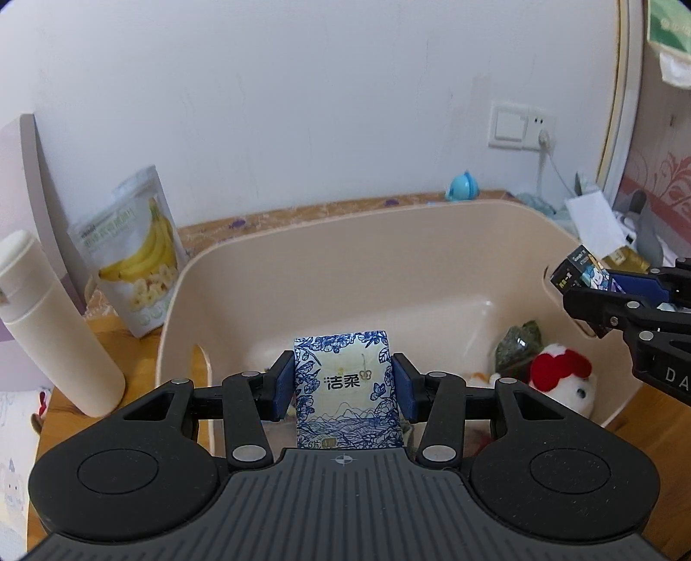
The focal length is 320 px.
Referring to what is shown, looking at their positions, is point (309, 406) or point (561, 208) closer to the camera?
point (309, 406)

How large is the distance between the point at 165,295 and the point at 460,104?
20.05 inches

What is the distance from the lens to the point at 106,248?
24.3cm

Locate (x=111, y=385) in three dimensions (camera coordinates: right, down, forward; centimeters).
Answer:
(-20.9, 9.2, 22.4)

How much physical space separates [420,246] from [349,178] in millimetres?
274

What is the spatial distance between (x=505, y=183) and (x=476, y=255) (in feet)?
1.251

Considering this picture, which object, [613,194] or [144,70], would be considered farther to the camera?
[613,194]

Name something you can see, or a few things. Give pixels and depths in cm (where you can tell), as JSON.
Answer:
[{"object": "red bow", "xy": [546, 371], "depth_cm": 14.7}, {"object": "beige bin", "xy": [328, 263], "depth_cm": 25.0}, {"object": "banana chips bag", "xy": [134, 255], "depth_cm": 26.9}, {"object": "white bottle", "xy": [48, 324]}, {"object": "blue-and-white tissue pack", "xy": [346, 389], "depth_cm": 12.7}, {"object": "green packet", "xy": [516, 345], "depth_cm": 23.4}]

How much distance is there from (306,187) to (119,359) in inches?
14.30

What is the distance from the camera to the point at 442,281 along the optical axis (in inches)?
11.49

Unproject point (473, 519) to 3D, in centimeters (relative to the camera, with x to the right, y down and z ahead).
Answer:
(2.2, 4.0, 4.0)

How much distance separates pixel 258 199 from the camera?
1.588ft

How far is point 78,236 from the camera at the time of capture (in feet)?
0.698

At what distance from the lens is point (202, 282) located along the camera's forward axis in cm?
20.7

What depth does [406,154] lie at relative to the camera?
1.601ft

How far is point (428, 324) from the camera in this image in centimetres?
29.7

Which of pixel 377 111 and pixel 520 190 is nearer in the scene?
pixel 377 111

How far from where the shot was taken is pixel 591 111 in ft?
1.571
